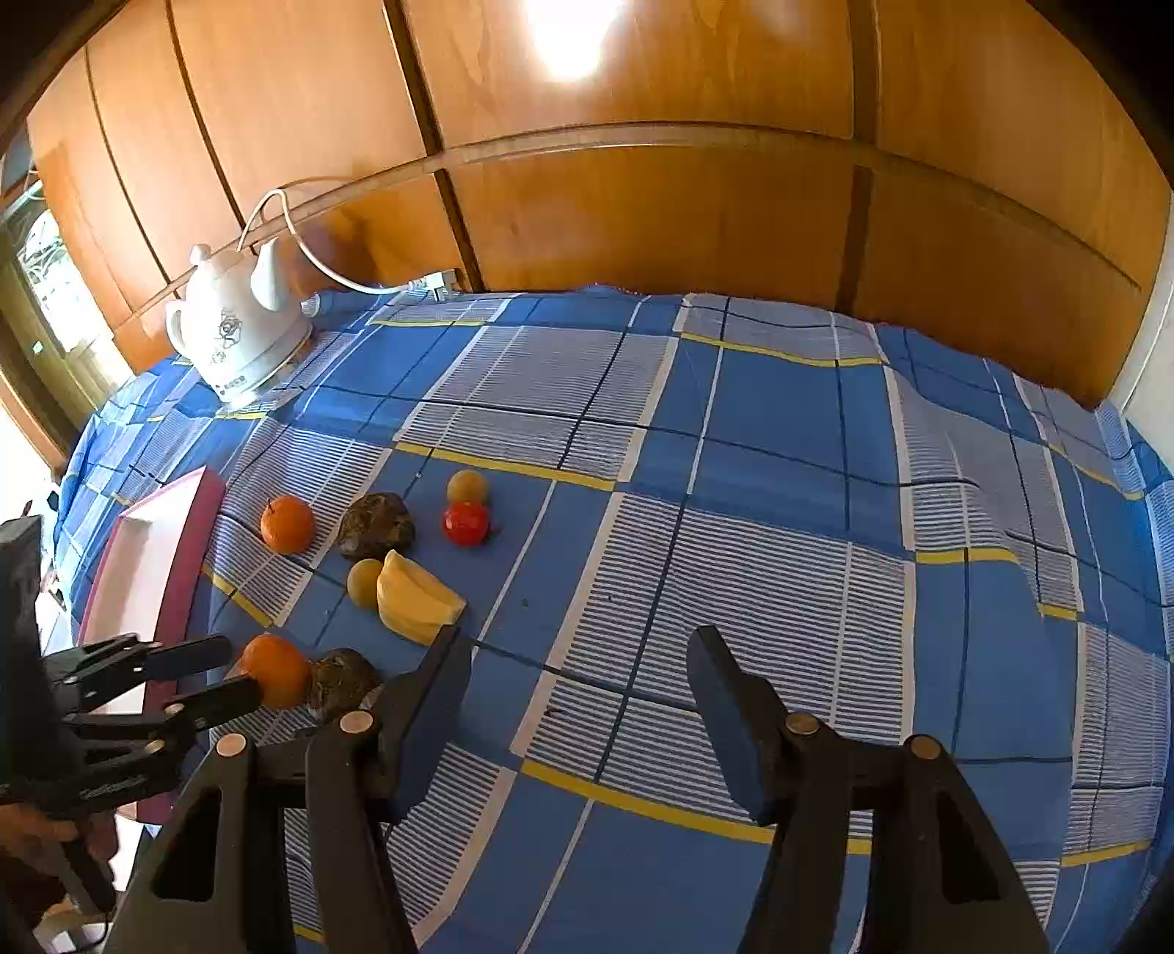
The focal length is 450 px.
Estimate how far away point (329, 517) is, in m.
0.282
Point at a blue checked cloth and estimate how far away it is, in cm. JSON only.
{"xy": [907, 531], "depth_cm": 20.9}
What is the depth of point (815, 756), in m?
0.062
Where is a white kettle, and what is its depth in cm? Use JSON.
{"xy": [238, 323], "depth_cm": 34.7}
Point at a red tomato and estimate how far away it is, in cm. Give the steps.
Position in the image: (467, 521)
Endpoints: (443, 523), (489, 523)
Apparent size = 489 - 443 = 46 px
True size ≈ 2.6 cm
Distance from the camera = focal length × true size / apparent size = 450 × 2.6 / 46 = 25.4 cm
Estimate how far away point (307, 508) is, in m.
0.260
